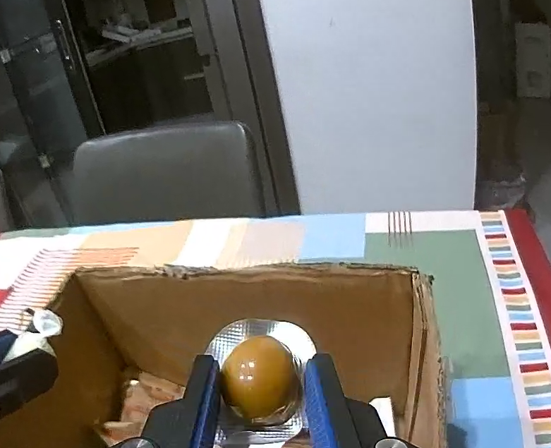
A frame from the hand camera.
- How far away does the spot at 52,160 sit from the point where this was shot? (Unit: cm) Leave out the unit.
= 172.7
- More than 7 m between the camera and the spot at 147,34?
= No
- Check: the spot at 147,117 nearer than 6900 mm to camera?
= Yes
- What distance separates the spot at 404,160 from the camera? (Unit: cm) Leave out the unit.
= 131.9
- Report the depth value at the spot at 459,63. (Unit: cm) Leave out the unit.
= 111.2
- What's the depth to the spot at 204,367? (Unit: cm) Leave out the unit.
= 11.1
